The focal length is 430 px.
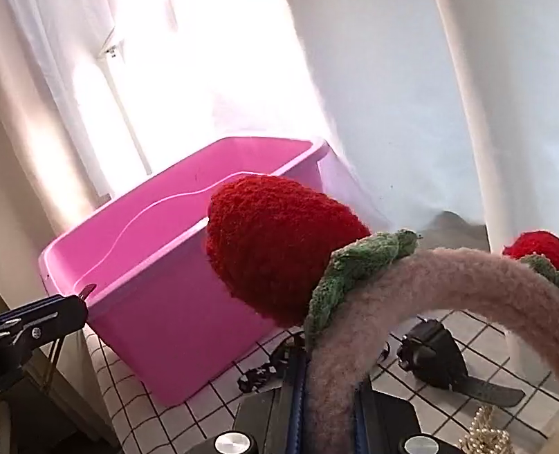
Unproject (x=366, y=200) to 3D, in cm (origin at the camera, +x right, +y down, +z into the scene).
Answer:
(10.0, -3.2, 48.7)

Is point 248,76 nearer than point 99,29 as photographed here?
Yes

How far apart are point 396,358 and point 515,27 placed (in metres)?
0.340

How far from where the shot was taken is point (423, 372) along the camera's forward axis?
38.2 cm

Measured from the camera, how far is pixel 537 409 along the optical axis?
1.007ft

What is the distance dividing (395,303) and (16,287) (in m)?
0.919

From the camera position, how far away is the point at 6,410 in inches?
43.02

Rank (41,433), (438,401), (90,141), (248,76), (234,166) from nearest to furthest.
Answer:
1. (438,401)
2. (248,76)
3. (234,166)
4. (90,141)
5. (41,433)

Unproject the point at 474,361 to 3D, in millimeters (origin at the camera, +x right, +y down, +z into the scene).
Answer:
(197, 134, 381)

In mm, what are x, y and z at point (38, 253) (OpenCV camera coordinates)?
(-520, 44, 806)

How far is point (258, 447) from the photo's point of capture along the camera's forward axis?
0.077 metres

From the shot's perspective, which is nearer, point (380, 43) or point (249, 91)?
point (380, 43)

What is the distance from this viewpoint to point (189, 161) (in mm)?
639

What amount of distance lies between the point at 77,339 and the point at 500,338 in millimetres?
906

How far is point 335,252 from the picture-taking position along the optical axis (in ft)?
0.372

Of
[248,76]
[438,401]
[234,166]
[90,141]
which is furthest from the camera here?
[90,141]

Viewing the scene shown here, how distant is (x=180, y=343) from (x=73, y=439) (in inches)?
50.97

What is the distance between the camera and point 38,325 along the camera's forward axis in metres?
0.180

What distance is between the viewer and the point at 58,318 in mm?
197

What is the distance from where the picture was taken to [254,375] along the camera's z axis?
1.466ft

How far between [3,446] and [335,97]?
1286 millimetres

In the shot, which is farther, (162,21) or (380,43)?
(162,21)

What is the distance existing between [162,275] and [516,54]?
36.0 cm
